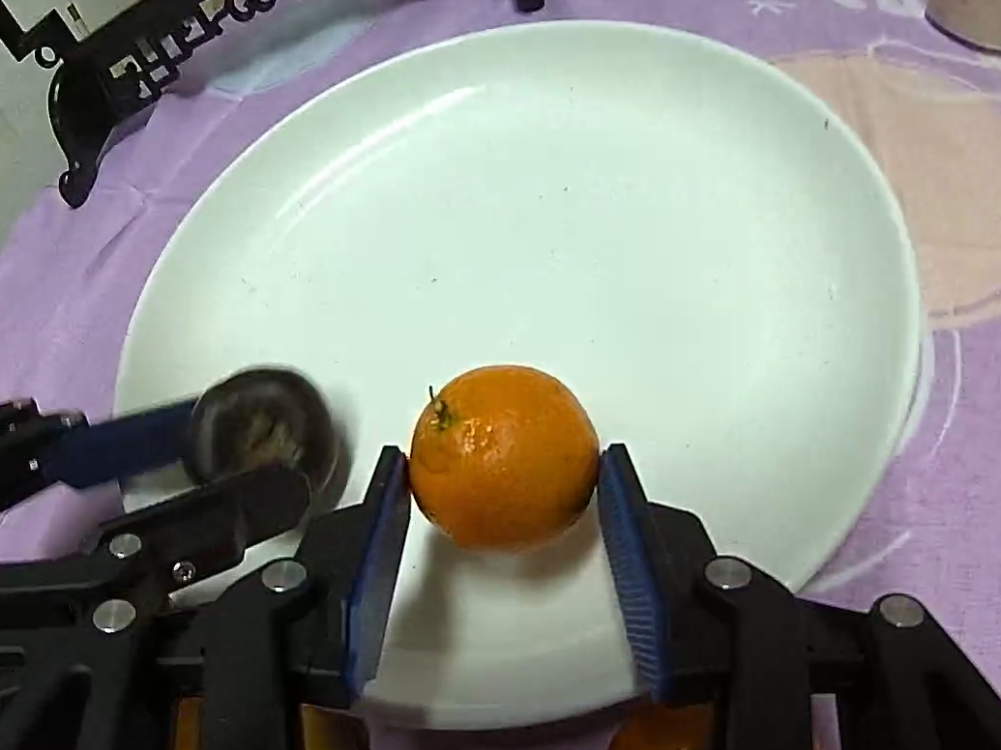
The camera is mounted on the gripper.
1. Which side of the dark fruit @ (x=266, y=426) is the midpoint between the dark fruit @ (x=266, y=426) and the orange @ (x=505, y=457), right or left?
Right.
2. Does the dark fruit @ (x=266, y=426) fall inside the left half of the frame?
Yes.
